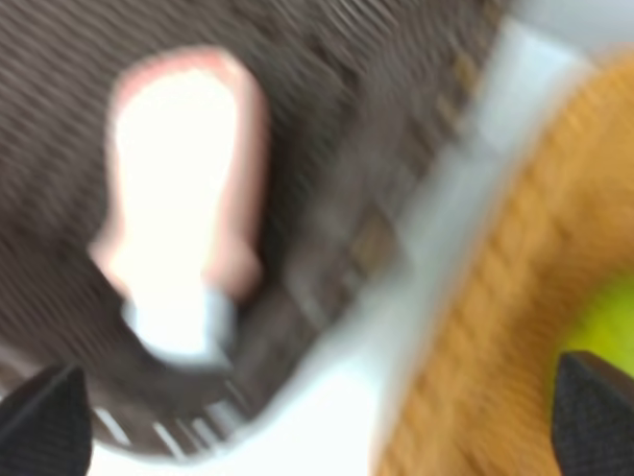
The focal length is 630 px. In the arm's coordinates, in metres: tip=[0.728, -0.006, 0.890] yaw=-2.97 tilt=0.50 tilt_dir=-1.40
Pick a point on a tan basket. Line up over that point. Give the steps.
Tan basket: at (478, 421)
Going straight down, the gripper lands at: (295, 334)
Gap right in the picture ≈ 0.069 m
Gap up in the picture ≈ -0.030 m
Picture right, in the arm's axes = (cos(yaw), sin(yaw)) = (cos(-2.97), sin(-2.97)) = (-0.985, -0.171)
Picture up, in the arm's axes = (-sin(yaw), cos(yaw)) = (0.171, -0.985)
Move = gap right · picture right + gap up · picture up = 0.069 · (-0.985, -0.171) + (-0.030) · (0.171, -0.985) = (-0.073, 0.018) m
New position = tip + move = (0.728, -0.006) + (-0.073, 0.018) = (0.655, 0.012) m
Length of the move = √((-0.073)² + 0.018²) = 0.075 m
Already lined up (within 0.02 m)? 0.075 ≥ 0.02, so no
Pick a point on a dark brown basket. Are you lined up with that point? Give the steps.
Dark brown basket: at (366, 63)
Going straight down, the gripper lands at: (295, 334)
Gap right in the picture ≈ 0.030 m
Gap up in the picture ≈ 0.115 m
Picture right, in the arm's axes = (cos(yaw), sin(yaw)) = (cos(-2.97), sin(-2.97)) = (-0.985, -0.171)
Picture up, in the arm's axes = (-sin(yaw), cos(yaw)) = (0.171, -0.985)
Move = gap right · picture right + gap up · picture up = 0.030 · (-0.985, -0.171) + 0.115 · (0.171, -0.985) = (-0.010, -0.118) m
New position = tip + move = (0.728, -0.006) + (-0.010, -0.118) = (0.718, -0.124) m
Length of the move = √((-0.010)² + (-0.118)²) = 0.118 m
Lined up (within 0.02 m)? 0.118 ≥ 0.02, so no
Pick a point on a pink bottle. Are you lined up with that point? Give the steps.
Pink bottle: at (183, 271)
Going straight down, the gripper lands at: (295, 334)
Gap right in the picture ≈ -0.042 m
Gap up in the picture ≈ 0.025 m
Picture right, in the arm's axes = (cos(yaw), sin(yaw)) = (cos(-2.97), sin(-2.97)) = (-0.985, -0.171)
Picture up, in the arm's axes = (-sin(yaw), cos(yaw)) = (0.171, -0.985)
Move = gap right · picture right + gap up · picture up = -0.042 · (-0.985, -0.171) + 0.025 · (0.171, -0.985) = (0.046, -0.017) m
New position = tip + move = (0.728, -0.006) + (0.046, -0.017) = (0.774, -0.023) m
Length of the move = √(0.046² + (-0.017)²) = 0.049 m
Lined up (within 0.02 m)? 0.049 ≥ 0.02, so no
